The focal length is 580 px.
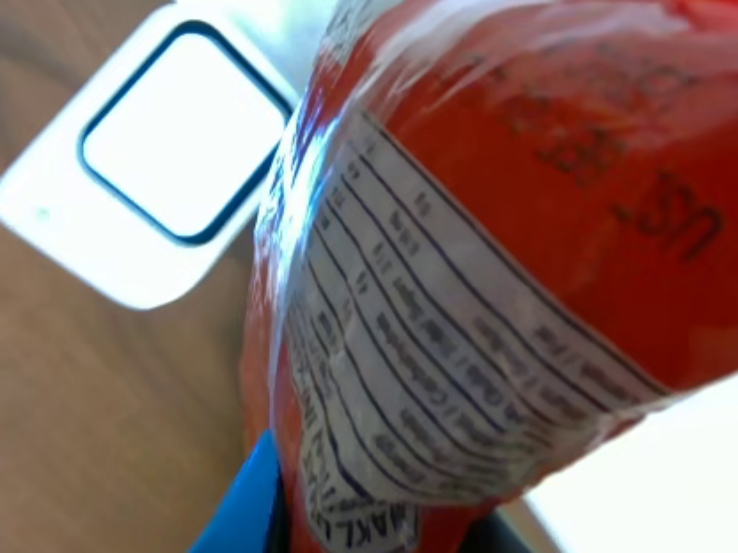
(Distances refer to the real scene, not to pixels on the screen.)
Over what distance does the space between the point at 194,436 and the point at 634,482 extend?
0.931 feet

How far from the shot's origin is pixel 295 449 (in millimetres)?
70

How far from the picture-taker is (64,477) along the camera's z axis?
0.281m

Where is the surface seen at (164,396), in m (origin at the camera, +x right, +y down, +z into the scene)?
(-0.113, 0.066, 0.313)

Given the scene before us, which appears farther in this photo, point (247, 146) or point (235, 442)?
point (235, 442)

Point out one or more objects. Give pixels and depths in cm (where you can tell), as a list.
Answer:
- white scanner [162, 153]: 24.4 cm
- orange packet [545, 215]

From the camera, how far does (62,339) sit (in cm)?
28.3

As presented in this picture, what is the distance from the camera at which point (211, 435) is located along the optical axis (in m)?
0.329

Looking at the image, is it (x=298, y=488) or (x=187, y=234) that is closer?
(x=298, y=488)

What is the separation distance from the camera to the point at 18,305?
0.272 meters

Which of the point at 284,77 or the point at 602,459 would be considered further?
the point at 602,459

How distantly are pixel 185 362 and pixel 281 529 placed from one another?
0.903ft

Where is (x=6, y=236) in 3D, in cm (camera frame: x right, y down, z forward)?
(-17.7, -1.9, 27.0)

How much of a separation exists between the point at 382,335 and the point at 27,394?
275 mm

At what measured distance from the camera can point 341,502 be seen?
62mm

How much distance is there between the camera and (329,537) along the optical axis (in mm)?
63

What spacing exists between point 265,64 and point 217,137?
0.046 m

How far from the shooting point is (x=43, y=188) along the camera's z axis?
225 mm
